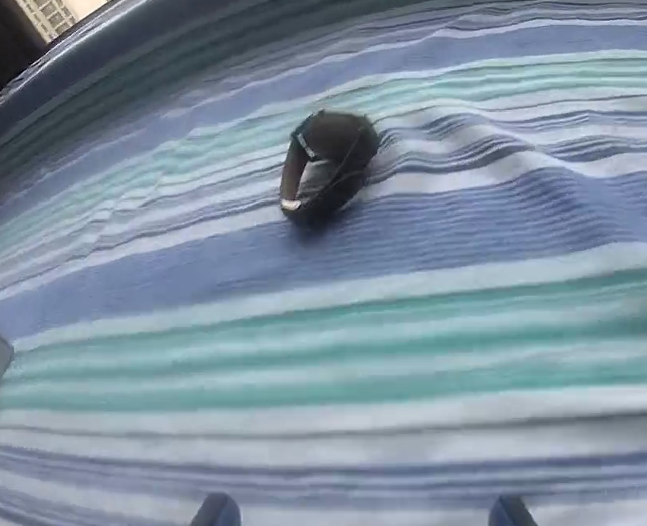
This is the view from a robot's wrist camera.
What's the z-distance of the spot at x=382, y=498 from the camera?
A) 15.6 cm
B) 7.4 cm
A)
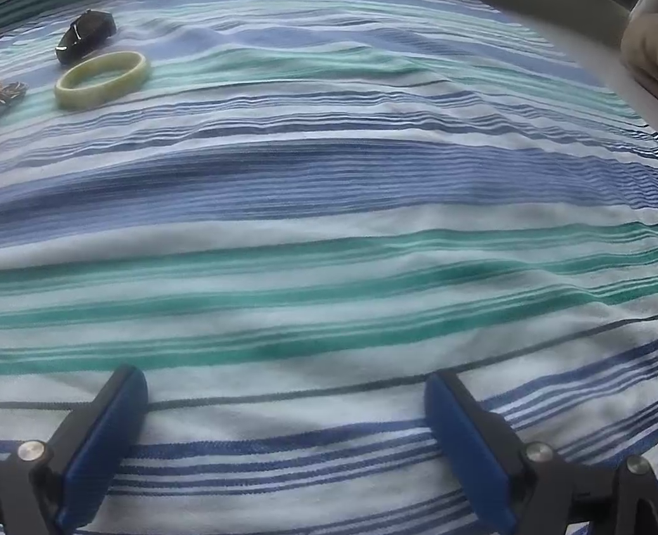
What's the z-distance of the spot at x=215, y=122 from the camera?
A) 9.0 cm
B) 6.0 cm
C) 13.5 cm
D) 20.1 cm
D)
